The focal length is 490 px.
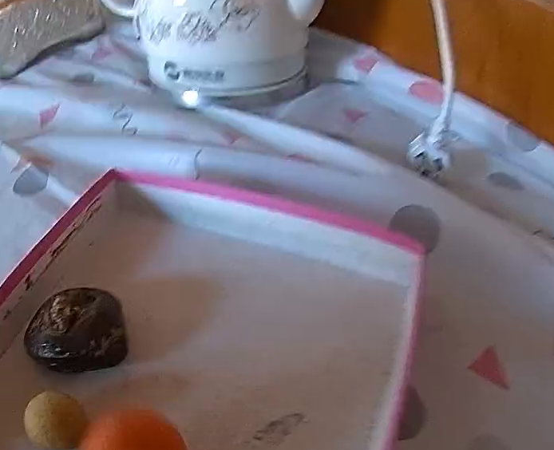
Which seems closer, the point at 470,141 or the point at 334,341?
the point at 334,341

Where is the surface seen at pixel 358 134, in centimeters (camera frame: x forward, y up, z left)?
(39.2, 7.4, -6.8)

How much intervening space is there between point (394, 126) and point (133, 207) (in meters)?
0.233

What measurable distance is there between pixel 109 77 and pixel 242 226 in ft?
0.924

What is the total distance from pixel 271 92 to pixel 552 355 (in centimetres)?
29.7

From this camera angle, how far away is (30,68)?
51.5 centimetres

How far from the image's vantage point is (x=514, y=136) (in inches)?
14.86

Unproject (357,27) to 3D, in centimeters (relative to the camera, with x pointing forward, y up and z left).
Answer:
(46.1, 19.8, -8.9)

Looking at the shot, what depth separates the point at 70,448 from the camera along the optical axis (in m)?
0.169

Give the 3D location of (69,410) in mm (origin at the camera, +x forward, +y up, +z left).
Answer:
(171, -72, 81)

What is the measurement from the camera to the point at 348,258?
10.44 inches

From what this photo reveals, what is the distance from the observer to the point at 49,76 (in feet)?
1.577

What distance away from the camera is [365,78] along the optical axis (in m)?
0.446

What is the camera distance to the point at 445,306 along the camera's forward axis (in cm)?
26.1

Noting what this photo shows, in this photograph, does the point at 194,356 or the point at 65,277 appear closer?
the point at 194,356

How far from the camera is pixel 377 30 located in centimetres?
44.7

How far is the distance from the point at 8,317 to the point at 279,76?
303 mm

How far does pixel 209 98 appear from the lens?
1.364 ft

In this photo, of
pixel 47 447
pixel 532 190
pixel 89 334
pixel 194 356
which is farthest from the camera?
pixel 532 190

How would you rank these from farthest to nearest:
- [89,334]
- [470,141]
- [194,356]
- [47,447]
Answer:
[470,141]
[194,356]
[89,334]
[47,447]

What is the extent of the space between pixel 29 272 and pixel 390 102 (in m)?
0.341

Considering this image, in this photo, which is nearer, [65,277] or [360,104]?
[65,277]

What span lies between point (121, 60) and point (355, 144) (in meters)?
0.279
